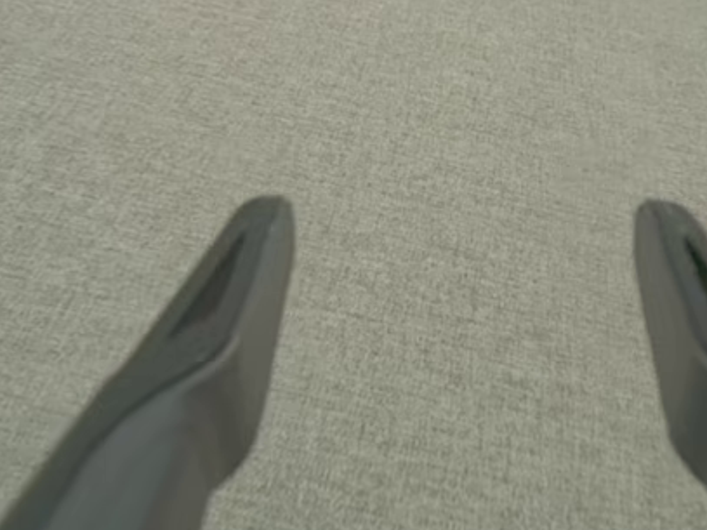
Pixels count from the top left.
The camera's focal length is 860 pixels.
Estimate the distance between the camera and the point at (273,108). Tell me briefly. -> 26.0 cm from the camera.
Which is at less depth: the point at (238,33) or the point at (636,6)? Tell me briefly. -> It's the point at (238,33).
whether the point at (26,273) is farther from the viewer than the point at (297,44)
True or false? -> false
